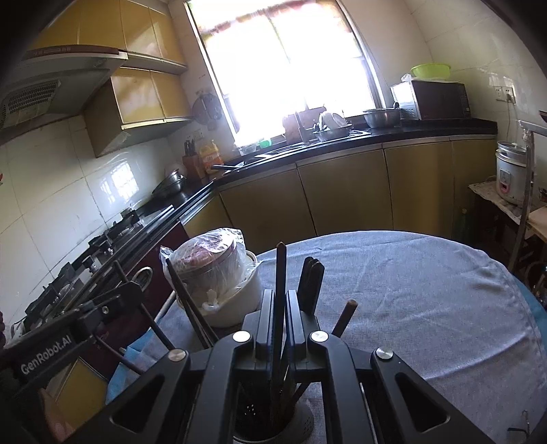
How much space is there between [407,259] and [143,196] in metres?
1.444

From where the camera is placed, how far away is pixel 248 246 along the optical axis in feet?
3.903

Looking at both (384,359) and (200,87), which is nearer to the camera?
(384,359)

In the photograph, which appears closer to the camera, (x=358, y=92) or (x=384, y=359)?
(x=384, y=359)

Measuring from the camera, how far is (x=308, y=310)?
0.335 ft

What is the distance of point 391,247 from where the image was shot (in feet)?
1.397

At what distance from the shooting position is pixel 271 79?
1.206 metres

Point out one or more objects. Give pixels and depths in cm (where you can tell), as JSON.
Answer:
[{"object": "metal utensil holder", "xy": [274, 429]}, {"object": "grey cloth", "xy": [410, 290], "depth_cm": 31.0}]

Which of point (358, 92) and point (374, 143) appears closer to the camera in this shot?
point (374, 143)

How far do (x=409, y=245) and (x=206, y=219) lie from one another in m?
0.807

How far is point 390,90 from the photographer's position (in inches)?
40.73

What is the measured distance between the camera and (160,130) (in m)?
1.152

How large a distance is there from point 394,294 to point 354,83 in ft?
5.103

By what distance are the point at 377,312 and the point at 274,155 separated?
0.919 meters

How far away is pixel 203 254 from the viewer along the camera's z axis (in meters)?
0.338

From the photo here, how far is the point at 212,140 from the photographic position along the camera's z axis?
1423 mm

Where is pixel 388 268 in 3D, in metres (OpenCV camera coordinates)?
(0.223, 0.057, 0.377)

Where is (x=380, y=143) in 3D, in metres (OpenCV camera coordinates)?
(0.477, -0.447, 0.809)
